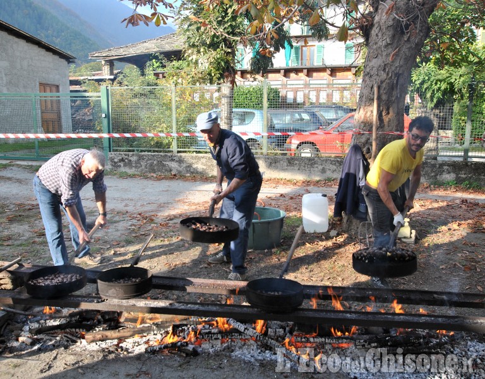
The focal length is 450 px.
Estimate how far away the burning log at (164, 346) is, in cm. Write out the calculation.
Endpoints: (144, 350), (188, 343)
True size ≈ 37.9 cm
Size in pixels = √((188 - 144)² + (350 - 343)²) = 45 px
Distance = focal length × true size / size in pixels = 450 × 37.9 / 45 = 379.0 cm
